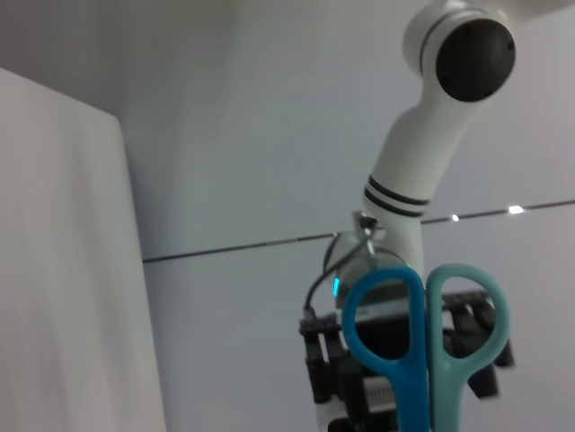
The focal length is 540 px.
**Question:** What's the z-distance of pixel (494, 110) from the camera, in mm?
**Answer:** I'd say 736 millimeters.

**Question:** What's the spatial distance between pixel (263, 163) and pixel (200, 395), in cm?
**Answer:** Best guess: 33.9 centimeters.

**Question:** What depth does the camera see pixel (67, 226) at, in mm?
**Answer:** The camera is 474 millimeters from pixel (67, 226).

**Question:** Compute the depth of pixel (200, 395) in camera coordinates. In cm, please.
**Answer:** 77.3 centimeters from the camera.

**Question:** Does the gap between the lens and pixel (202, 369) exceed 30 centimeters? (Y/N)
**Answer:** Y

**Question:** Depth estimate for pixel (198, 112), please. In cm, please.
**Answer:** Close to 71.8 centimeters.

